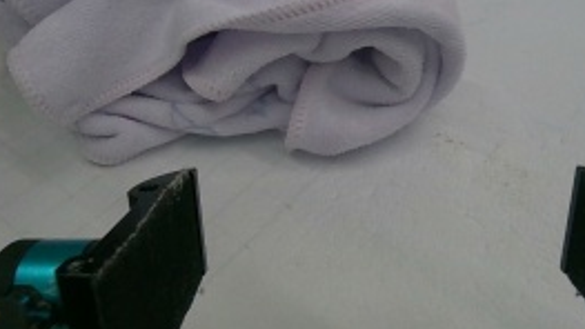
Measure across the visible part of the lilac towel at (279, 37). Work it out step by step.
True size ≈ 19.4 cm
Endpoints: (1, 37), (461, 37)
Size in the image = 461 - 1 = 460 px
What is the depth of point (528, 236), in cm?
17.7
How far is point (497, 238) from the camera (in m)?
0.18
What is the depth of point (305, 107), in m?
0.20
